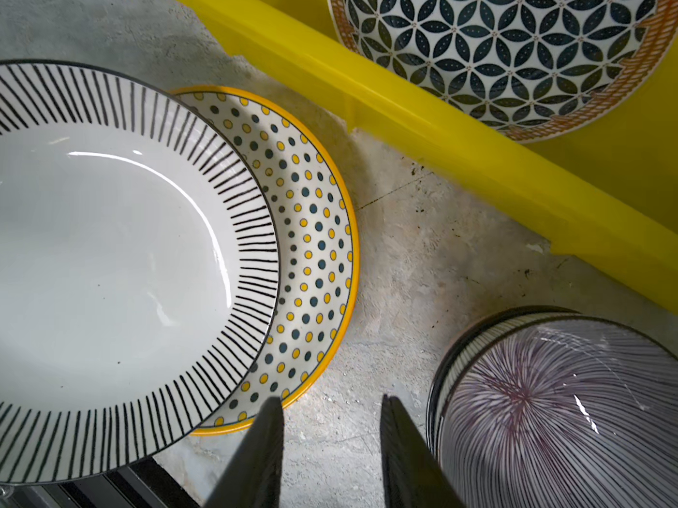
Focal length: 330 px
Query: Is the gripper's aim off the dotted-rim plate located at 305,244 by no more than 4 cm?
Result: Yep
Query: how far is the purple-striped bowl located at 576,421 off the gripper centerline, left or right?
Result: Right: 13.1 cm
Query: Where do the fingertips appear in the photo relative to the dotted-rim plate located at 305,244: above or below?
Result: Below
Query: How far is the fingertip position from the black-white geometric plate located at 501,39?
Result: About 23.3 cm
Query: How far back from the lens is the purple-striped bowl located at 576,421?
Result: About 17.3 cm
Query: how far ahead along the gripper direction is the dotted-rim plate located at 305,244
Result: About 12.3 cm
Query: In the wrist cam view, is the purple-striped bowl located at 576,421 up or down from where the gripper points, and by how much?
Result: Down: 7.5 cm
